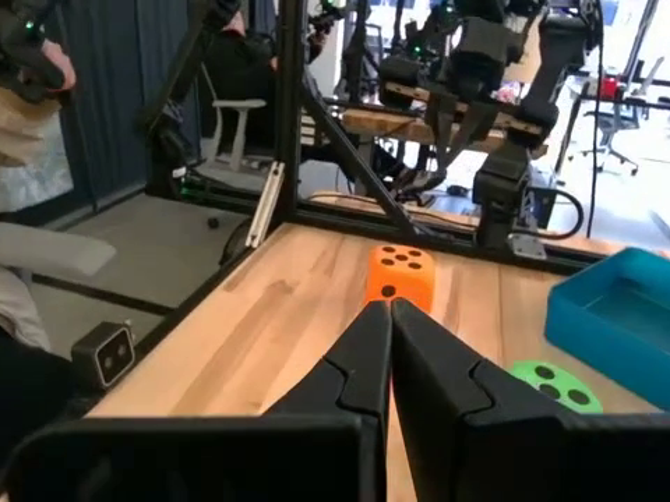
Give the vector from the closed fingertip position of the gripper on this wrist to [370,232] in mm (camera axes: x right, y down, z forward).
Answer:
(46, -50, 666)

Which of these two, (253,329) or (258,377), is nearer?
(258,377)

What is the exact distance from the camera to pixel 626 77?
12.823 ft

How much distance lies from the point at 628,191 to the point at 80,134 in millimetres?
4307

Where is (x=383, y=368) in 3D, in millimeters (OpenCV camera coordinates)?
(8, 18, 71)

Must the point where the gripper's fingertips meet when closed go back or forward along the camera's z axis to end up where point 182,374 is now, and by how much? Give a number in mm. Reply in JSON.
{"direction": "forward", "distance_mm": 355}

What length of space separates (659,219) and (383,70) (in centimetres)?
383.5

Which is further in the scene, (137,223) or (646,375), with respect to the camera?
(137,223)

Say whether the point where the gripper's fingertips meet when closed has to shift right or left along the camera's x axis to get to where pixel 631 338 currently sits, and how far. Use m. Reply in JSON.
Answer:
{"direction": "right", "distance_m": 0.295}

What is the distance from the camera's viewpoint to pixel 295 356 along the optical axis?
0.50 meters

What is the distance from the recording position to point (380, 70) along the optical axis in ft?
1.55

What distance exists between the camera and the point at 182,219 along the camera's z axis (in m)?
2.84

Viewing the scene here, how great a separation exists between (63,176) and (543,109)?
105.83 inches

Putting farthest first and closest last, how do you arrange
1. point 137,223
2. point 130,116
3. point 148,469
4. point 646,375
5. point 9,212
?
point 130,116, point 137,223, point 9,212, point 646,375, point 148,469

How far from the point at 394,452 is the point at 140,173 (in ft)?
10.34

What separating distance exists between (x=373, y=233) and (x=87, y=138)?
95.89 inches

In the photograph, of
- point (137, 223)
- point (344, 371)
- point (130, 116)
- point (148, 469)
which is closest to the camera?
point (148, 469)

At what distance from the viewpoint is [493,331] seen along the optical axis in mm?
568

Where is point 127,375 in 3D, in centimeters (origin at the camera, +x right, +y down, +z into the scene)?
(-20.4, 12.3, 45.7)

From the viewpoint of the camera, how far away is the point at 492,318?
59.0 centimetres

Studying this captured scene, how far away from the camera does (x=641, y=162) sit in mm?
4074

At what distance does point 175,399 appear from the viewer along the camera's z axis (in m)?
0.43

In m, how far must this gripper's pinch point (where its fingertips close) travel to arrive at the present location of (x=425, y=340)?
0.03

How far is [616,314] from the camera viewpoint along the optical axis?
0.62m

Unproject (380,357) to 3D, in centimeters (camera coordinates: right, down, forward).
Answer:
(0.8, 1.8, 7.5)
